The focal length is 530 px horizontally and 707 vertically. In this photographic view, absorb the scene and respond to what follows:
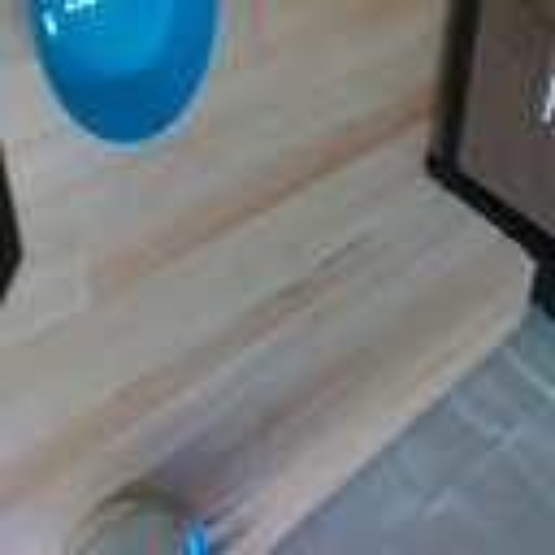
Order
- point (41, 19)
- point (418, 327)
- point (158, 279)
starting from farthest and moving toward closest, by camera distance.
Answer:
1. point (418, 327)
2. point (158, 279)
3. point (41, 19)

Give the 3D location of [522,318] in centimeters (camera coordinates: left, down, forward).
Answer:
(-41.7, 5.5, 92.3)

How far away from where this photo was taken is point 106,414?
1.428 ft

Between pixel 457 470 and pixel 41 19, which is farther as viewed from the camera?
pixel 457 470

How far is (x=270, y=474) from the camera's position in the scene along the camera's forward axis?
2.035 ft

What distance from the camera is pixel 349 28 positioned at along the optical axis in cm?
45.6

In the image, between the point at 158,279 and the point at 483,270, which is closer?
the point at 158,279

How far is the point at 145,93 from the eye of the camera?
1.127ft

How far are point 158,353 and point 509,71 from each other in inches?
14.93

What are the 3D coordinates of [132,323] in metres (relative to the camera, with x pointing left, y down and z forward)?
(0.114, 0.028, 0.419)

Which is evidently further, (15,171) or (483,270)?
(483,270)

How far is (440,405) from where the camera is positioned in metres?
0.886

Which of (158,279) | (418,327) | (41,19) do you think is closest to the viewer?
(41,19)

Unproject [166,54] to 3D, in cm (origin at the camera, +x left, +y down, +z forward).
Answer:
(7.2, -10.8, 35.0)

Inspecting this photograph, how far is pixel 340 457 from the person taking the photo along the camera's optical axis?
702 mm

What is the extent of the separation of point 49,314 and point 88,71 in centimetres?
13.1

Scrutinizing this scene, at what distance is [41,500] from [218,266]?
198 mm

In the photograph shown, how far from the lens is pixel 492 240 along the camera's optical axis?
2.435ft

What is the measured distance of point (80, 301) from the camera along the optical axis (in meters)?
0.386

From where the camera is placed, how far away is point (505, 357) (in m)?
0.955

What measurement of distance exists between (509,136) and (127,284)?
14.82 inches

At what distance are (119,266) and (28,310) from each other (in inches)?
2.52
